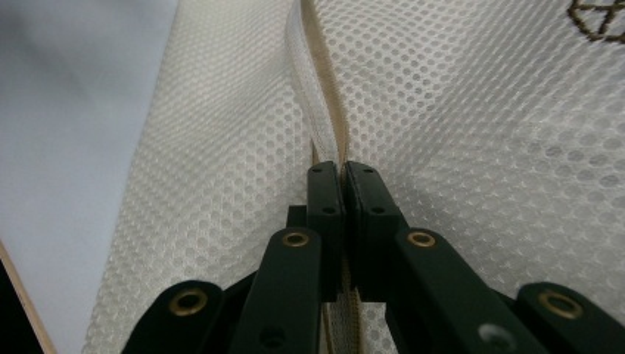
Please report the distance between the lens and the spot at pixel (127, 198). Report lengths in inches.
5.0 in
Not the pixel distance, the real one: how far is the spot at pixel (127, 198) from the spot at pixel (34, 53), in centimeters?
10.0 cm
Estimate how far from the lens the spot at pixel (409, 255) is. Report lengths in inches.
2.5 in
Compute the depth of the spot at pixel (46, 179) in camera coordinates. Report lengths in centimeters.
12.4 cm
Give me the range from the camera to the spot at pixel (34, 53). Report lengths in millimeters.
158 mm
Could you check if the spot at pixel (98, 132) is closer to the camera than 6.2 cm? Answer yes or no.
no
